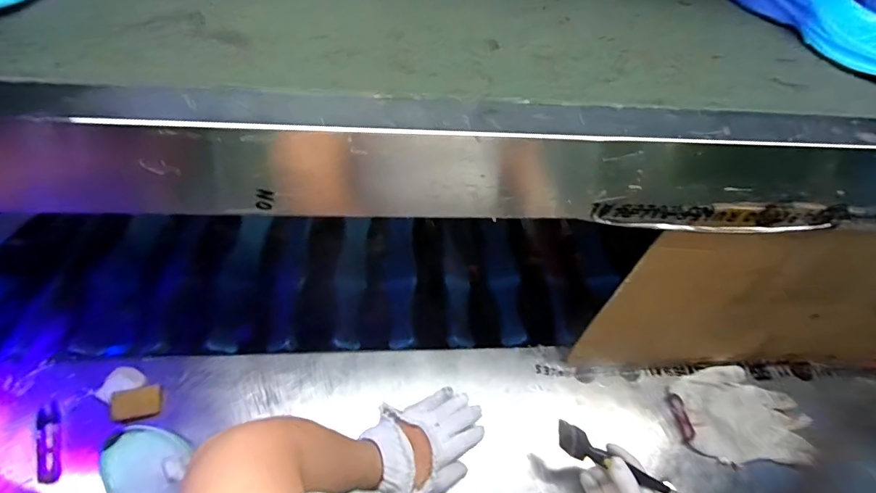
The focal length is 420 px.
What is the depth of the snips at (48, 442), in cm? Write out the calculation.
Endpoints: (48, 404), (49, 484)
Real size: about 9.9 cm
Apparent size = sqrt((49 - 48)^2 + (484 - 404)^2) = 80 px
Distance = focal length * real size / apparent size = 420 * 9.9 / 80 = 52.0 cm
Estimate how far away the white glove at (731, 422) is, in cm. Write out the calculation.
Endpoints: (672, 417), (810, 417)
Real size: about 19.1 cm
Apparent size = 810 - 672 = 138 px
Distance = focal length * real size / apparent size = 420 * 19.1 / 138 = 58.1 cm
